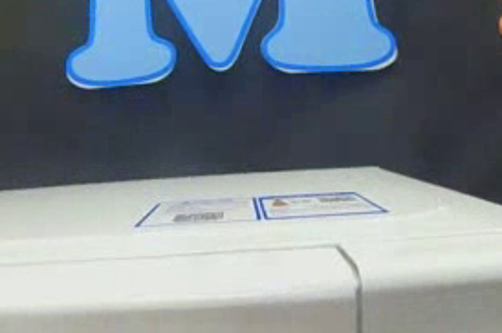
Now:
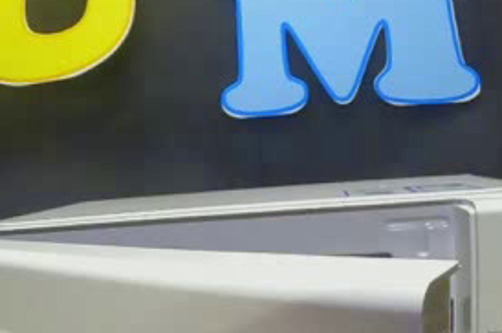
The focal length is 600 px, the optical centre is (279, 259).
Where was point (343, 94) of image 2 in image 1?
[221, 58]
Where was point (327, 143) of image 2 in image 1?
[197, 120]
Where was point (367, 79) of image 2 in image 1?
[252, 40]
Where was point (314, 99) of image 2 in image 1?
[183, 65]
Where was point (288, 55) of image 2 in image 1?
[153, 10]
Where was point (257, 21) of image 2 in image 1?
out of view
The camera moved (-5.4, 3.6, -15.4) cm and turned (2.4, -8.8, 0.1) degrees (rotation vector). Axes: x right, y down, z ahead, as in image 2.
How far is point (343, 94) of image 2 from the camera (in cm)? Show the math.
In image 1: (221, 58)
Lens distortion: too large to triangulate
Estimated depth ≈ 70.8 cm
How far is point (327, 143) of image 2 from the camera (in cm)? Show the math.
In image 1: (197, 120)
Lens distortion: too large to triangulate
Estimated depth ≈ 72.1 cm
